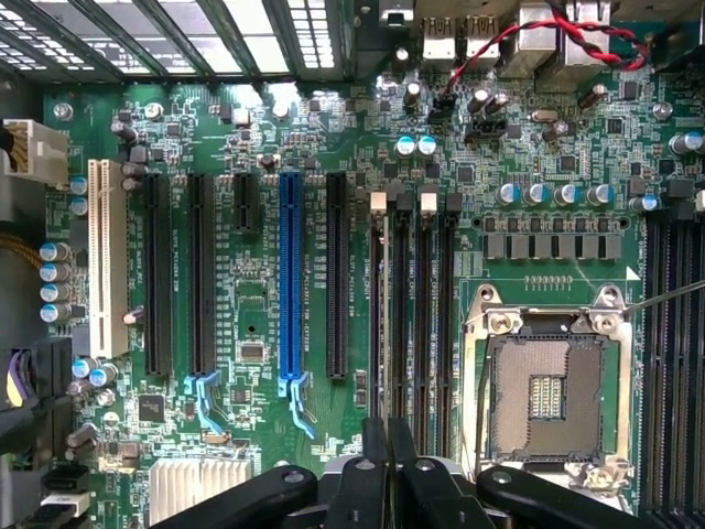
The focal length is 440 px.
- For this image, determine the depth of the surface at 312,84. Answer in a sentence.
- The depth of the surface at 312,84 is 7.7 in.
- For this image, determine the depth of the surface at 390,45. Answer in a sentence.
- The depth of the surface at 390,45 is 7.5 in.
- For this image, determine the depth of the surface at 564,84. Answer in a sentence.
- The depth of the surface at 564,84 is 7.3 in.
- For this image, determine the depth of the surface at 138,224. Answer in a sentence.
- The depth of the surface at 138,224 is 7.8 in.
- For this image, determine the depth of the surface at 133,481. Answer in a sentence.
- The depth of the surface at 133,481 is 8.0 in.
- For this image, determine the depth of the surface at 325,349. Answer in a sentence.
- The depth of the surface at 325,349 is 7.8 in.
